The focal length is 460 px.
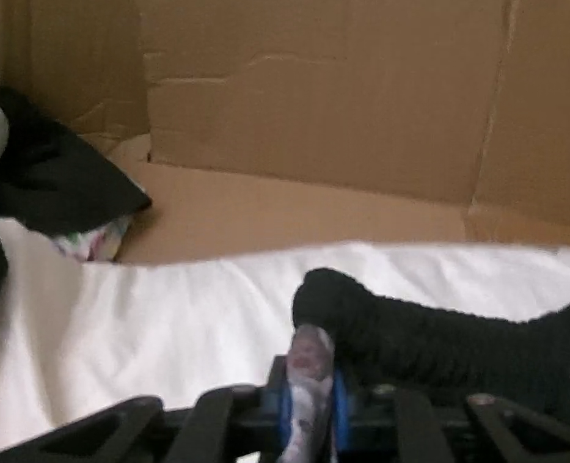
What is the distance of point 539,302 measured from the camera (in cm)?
23.4

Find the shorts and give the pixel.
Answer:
[466, 338]

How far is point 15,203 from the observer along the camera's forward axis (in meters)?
0.243

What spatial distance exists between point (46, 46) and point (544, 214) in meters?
0.432

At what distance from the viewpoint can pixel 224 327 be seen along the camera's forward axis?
0.216 meters

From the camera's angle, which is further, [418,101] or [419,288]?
[418,101]

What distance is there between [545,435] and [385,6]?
285 mm

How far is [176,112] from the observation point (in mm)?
357

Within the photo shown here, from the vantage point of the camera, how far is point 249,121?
347 mm

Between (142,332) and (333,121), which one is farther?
(333,121)

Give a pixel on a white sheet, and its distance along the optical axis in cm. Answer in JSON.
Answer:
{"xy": [129, 326], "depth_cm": 21.0}

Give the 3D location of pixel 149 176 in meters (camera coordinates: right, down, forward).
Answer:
(-0.110, -0.046, 0.360)

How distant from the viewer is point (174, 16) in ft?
1.031

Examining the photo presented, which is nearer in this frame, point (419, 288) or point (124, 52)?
point (419, 288)

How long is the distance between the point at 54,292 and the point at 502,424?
209 mm

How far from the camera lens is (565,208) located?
0.321 m

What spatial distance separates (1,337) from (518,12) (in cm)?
35.8

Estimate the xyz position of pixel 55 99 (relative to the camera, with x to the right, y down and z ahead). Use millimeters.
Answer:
(-203, -119, 356)

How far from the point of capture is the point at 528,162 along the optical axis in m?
0.312
